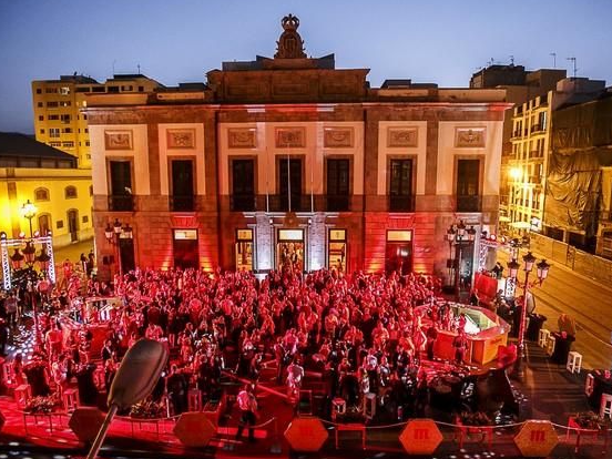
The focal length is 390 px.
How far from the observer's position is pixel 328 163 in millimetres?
22630

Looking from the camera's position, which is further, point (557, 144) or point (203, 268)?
point (557, 144)

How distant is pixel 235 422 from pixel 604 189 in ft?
108

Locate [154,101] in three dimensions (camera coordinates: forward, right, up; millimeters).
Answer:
(22587, -8801, 7453)

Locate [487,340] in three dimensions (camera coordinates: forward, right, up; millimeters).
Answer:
(14322, 6461, -3961)

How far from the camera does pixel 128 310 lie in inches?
616

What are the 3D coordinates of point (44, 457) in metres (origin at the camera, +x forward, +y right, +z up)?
(9.65, -6.33, -5.51)

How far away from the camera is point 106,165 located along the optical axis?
22850 millimetres

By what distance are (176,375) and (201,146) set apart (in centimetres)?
1450

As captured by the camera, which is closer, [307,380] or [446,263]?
[307,380]

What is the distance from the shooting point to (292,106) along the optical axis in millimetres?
21707

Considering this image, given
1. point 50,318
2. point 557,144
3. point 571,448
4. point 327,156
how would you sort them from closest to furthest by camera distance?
point 571,448, point 50,318, point 327,156, point 557,144

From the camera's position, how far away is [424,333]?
1459cm

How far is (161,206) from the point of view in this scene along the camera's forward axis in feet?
75.4

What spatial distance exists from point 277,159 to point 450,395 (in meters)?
15.2

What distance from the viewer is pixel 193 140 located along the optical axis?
22.5 meters

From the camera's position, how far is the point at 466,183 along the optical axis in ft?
74.4

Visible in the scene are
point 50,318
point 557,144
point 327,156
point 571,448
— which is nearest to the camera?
point 571,448

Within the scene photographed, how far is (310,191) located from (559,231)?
2612cm

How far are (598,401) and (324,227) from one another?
1427 cm

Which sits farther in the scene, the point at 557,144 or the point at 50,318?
the point at 557,144

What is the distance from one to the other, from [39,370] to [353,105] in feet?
59.8

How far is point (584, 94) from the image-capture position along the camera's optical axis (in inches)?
1409
